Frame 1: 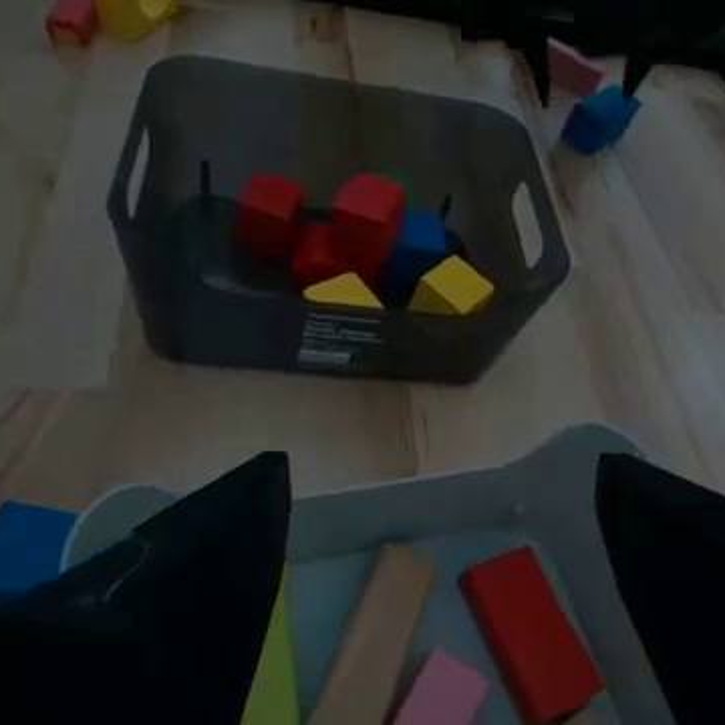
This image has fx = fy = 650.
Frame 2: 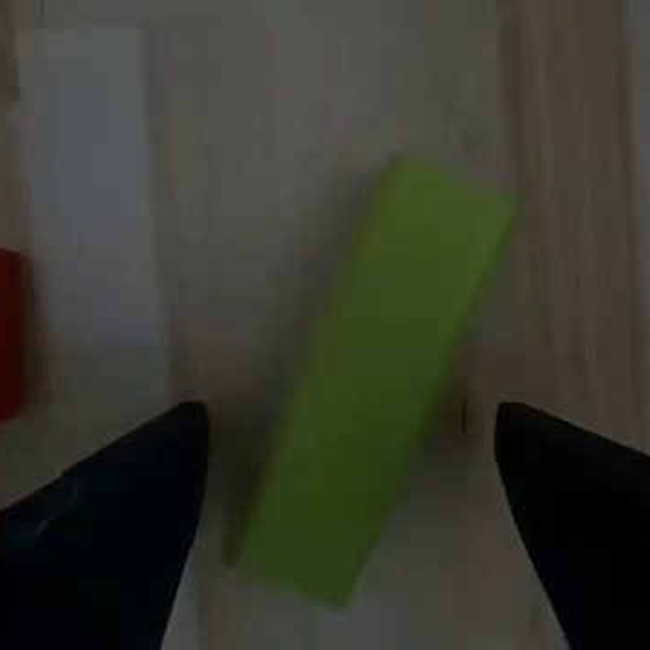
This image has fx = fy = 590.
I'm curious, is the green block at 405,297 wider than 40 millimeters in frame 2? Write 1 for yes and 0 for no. 0
